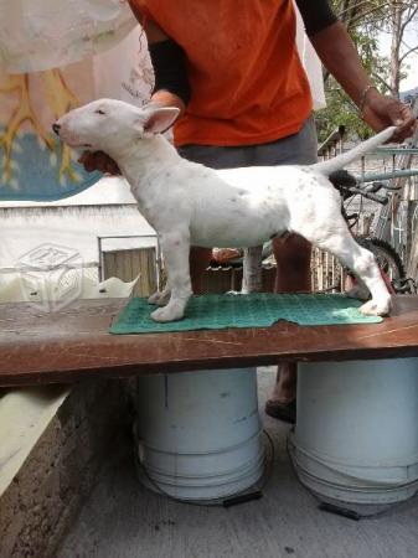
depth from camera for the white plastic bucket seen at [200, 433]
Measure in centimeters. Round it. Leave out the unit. 181
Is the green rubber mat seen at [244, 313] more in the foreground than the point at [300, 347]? no
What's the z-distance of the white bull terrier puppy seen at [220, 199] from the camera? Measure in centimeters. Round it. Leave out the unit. 186
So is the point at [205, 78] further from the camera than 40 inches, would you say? yes
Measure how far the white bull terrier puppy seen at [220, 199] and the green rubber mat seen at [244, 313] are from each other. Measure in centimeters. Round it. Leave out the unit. 28
